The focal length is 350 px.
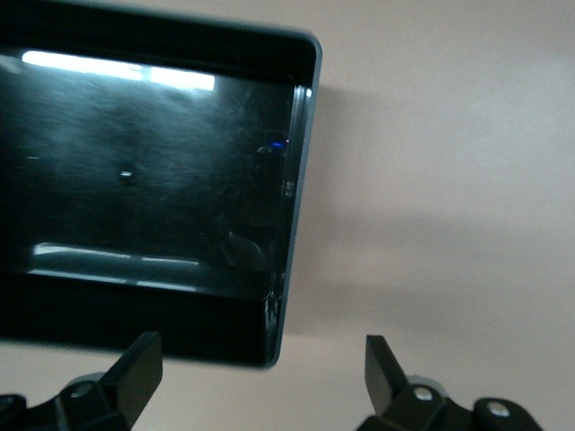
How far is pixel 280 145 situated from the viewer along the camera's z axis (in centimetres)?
33.0

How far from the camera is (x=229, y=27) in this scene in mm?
211

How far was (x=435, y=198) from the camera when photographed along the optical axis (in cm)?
34.6

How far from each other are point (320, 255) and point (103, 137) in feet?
0.778

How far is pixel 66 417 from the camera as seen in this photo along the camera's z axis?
9.5 cm

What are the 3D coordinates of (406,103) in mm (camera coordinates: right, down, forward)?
(109, -106, 325)

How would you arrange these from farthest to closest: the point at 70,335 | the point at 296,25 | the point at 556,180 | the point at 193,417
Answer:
the point at 193,417, the point at 556,180, the point at 296,25, the point at 70,335

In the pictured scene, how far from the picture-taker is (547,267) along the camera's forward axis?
36.5 cm

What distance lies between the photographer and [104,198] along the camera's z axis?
337 mm

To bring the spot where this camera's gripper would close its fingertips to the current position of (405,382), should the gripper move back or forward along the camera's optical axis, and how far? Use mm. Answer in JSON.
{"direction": "back", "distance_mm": 50}

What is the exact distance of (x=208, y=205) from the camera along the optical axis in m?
0.341

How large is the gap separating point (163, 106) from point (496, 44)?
31.1 centimetres

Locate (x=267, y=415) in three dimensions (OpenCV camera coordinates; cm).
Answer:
(-2.6, 22.8, 39.6)

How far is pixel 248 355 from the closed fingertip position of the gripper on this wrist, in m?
0.142

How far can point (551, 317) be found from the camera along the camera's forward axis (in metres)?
0.378

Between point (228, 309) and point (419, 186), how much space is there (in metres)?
0.225

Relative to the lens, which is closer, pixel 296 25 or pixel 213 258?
pixel 296 25

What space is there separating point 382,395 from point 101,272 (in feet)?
1.066

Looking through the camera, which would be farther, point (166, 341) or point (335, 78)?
point (335, 78)

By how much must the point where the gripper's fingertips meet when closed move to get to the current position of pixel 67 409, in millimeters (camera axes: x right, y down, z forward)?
(-52, -5, -66)

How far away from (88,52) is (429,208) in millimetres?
351

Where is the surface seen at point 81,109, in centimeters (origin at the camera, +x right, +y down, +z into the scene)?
(-19.2, -9.9, 31.8)

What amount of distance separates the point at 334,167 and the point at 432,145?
9.7 cm

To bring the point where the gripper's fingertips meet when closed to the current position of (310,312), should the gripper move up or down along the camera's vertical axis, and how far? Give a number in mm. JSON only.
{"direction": "down", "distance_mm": 41}

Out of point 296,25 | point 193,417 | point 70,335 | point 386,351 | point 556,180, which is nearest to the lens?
point 386,351

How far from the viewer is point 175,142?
327mm
